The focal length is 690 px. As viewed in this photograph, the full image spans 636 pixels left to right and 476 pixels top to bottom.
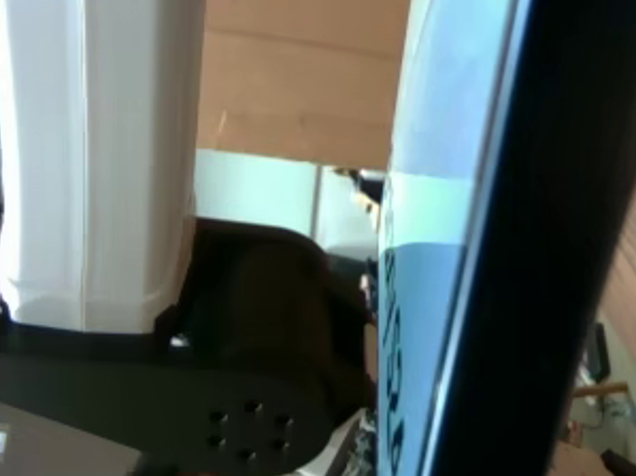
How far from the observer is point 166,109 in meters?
0.223

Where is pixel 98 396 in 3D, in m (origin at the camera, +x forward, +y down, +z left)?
(0.267, 0.056, 0.076)

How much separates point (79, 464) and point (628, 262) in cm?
449.8

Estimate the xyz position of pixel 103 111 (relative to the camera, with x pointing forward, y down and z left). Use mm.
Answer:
(221, -39, 63)

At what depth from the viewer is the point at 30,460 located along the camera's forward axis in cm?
457.9

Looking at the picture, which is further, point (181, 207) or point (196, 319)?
point (196, 319)

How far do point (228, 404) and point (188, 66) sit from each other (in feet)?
0.406

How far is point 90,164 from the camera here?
231 mm

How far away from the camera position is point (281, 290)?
293 millimetres

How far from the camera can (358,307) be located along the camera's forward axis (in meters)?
0.317

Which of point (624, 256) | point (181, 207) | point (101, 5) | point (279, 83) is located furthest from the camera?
point (279, 83)

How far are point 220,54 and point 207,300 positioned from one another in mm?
598

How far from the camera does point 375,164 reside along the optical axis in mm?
884

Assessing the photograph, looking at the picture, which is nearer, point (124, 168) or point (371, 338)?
point (124, 168)

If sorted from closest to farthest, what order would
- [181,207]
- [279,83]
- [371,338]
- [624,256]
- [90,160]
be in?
[90,160]
[181,207]
[371,338]
[624,256]
[279,83]

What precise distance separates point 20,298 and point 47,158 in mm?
56

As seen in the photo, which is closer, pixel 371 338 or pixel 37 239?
pixel 37 239

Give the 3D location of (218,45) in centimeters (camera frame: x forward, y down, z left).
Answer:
(82.8, -22.5, 11.3)

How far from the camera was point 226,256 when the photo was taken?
1.024 feet

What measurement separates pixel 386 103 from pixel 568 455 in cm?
55.3

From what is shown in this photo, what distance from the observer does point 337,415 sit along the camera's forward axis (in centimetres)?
27.5

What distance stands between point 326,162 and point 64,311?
0.644 metres

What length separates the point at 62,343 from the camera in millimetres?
262
